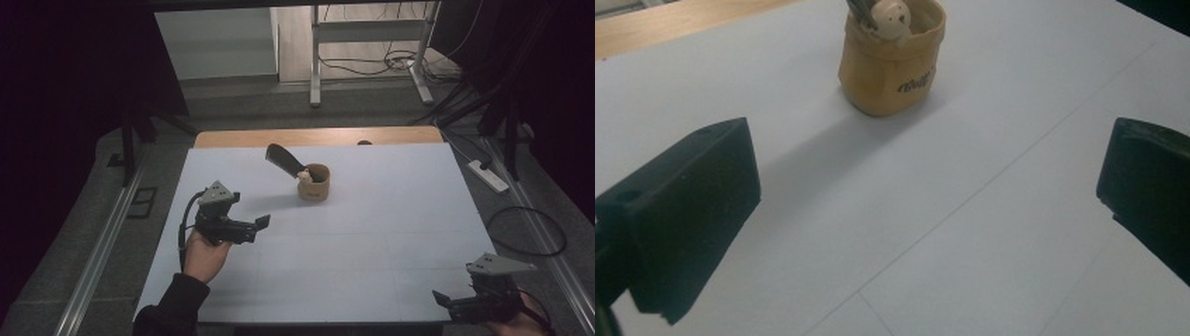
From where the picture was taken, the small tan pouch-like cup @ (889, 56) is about 249mm away.
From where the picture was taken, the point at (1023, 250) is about 241mm away.
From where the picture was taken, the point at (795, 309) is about 205mm away.
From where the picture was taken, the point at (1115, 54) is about 405mm away.
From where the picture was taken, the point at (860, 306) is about 210mm away.
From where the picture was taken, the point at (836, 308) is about 208mm away.
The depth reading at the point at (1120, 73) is 383mm.
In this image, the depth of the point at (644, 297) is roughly 60mm.
